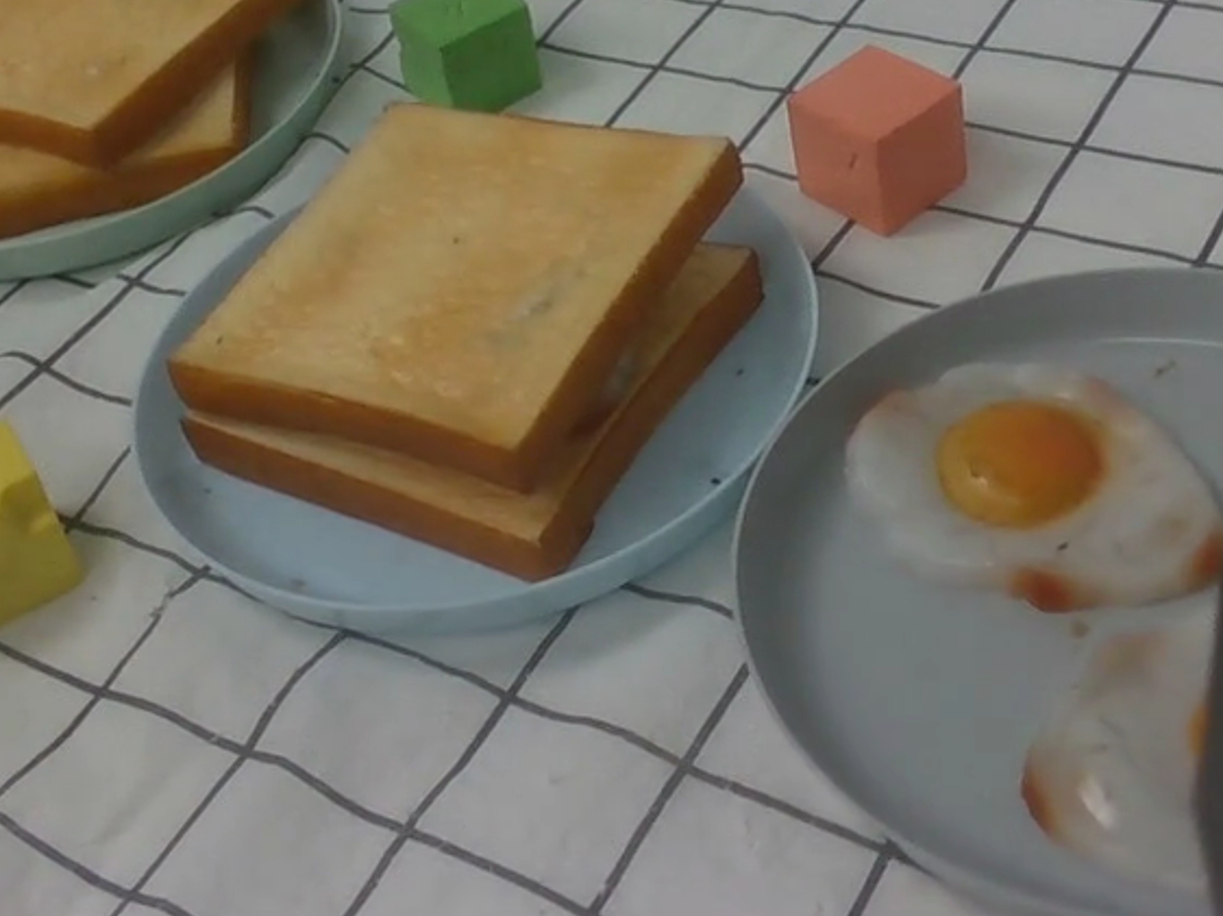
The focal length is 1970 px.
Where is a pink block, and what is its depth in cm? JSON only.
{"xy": [884, 109], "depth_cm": 55.6}
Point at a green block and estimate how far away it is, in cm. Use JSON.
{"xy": [468, 51], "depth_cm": 63.9}
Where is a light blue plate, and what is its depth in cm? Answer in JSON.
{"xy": [314, 562], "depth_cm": 50.6}
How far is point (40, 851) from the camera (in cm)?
45.3
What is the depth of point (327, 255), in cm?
54.3
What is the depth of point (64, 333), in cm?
60.6
